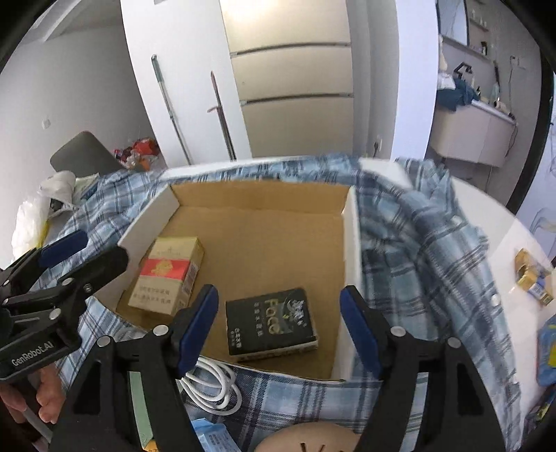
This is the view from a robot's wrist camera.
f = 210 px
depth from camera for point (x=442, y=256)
14.0 centimetres.
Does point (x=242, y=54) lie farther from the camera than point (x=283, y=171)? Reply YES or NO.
YES.
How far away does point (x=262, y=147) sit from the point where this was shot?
102.3 centimetres.
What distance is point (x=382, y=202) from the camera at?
22.5 centimetres.
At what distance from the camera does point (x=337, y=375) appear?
11.0 centimetres.
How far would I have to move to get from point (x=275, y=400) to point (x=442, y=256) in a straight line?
17.6 centimetres.
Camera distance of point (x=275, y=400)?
12.2 centimetres.
